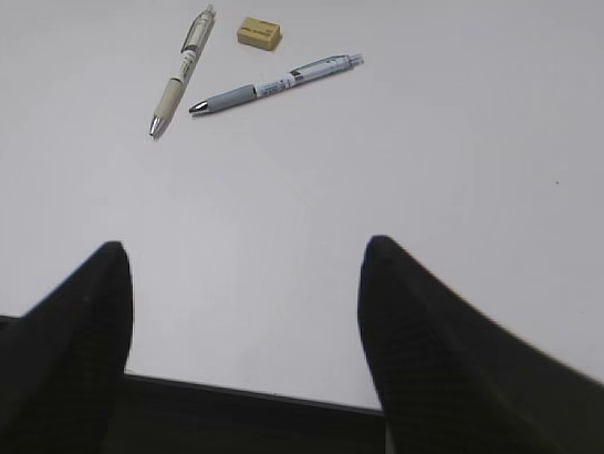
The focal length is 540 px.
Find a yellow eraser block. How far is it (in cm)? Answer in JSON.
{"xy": [261, 33], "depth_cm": 44.8}
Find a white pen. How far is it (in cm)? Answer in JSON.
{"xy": [201, 27], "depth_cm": 46.5}
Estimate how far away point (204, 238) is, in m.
0.362
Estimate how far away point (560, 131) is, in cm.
38.3
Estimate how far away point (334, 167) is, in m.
0.383
